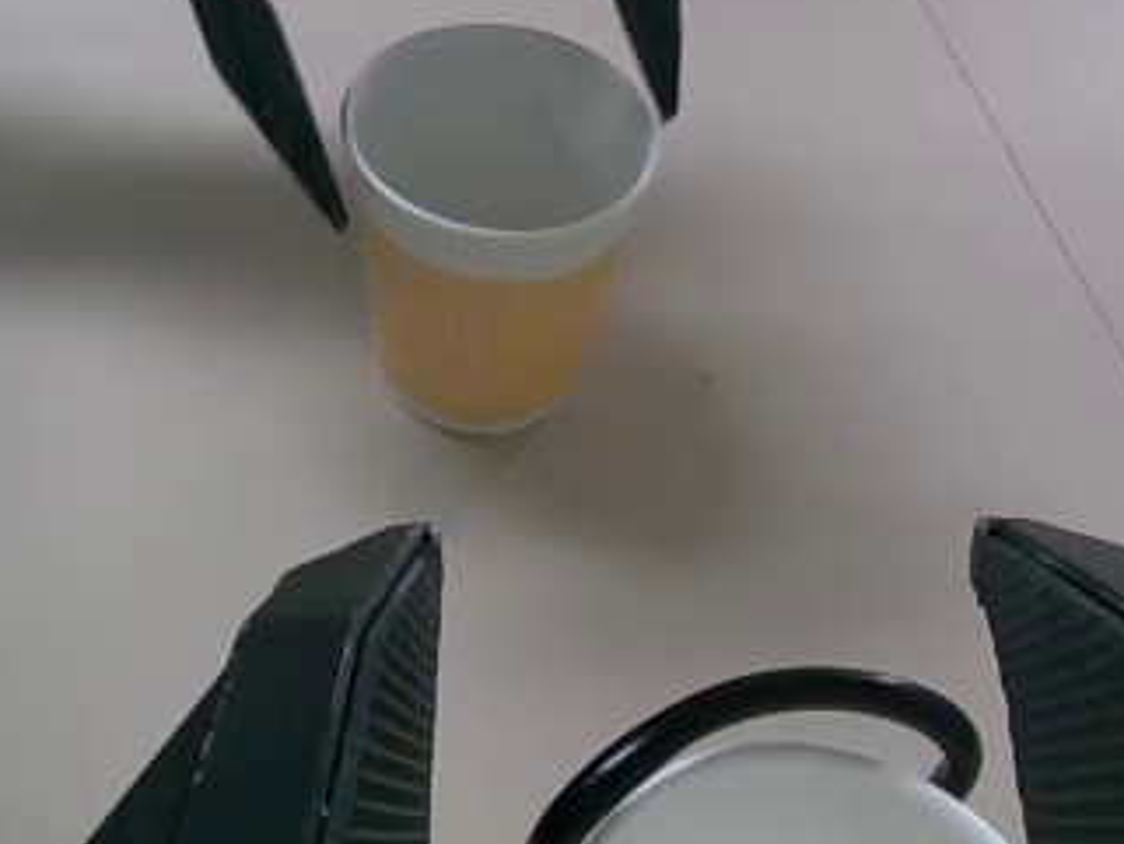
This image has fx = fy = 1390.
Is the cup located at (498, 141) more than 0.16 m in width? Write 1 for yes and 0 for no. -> 0
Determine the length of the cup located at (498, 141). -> 0.096 m
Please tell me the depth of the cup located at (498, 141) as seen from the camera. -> 0.336 m
